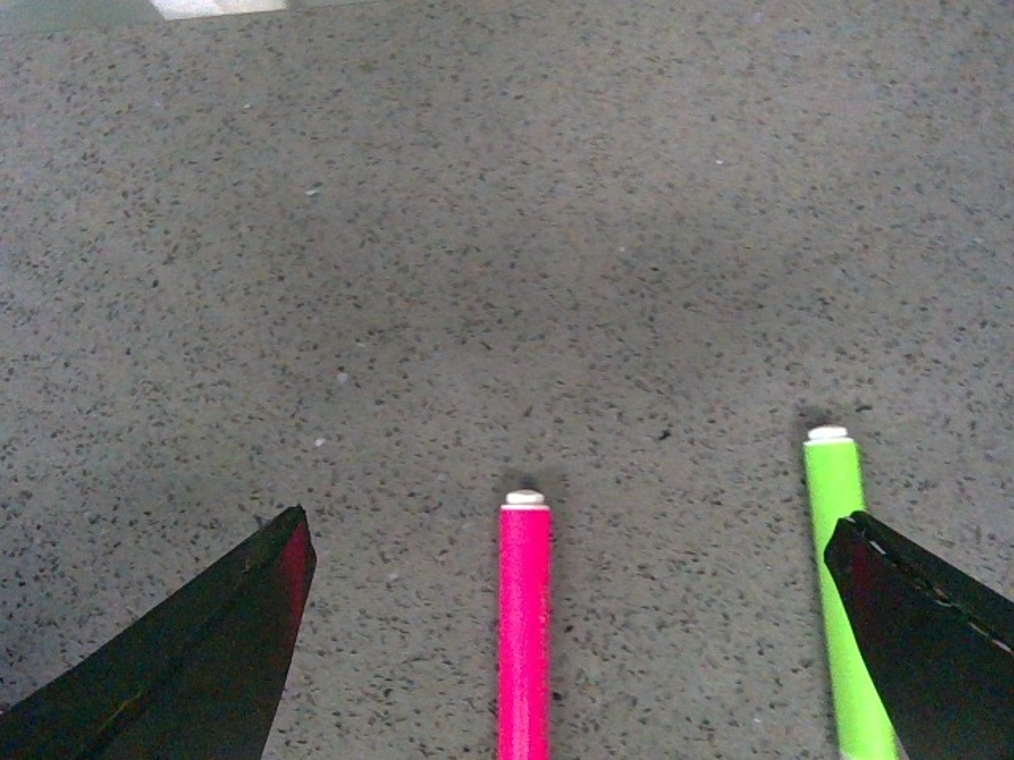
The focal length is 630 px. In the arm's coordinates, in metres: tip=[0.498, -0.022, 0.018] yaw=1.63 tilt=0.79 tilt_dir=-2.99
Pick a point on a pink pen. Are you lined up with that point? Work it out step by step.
Pink pen: pixel (523, 624)
Where the gripper would land if it went straight down: (559, 542)
Gap right in the picture ≈ -0.010 m
Gap up in the picture ≈ -0.024 m
Picture right, in the arm's axes = (cos(yaw), sin(yaw)) = (cos(1.63), sin(1.63)) = (-0.059, 0.998)
Picture up, in the arm's axes = (-sin(yaw), cos(yaw)) = (-0.998, -0.059)
Move = gap right × picture right + gap up × picture up = -0.010 × (-0.059, 0.998) + (-0.024) × (-0.998, -0.059) = (0.025, -0.009) m
New position = tip + move = (0.498, -0.022) + (0.025, -0.009) = (0.523, -0.031) m
Length of the move = √(0.025² + (-0.009)²) = 0.027 m
Lined up (within 0.02 m)? 0.027 ≥ 0.02, so no
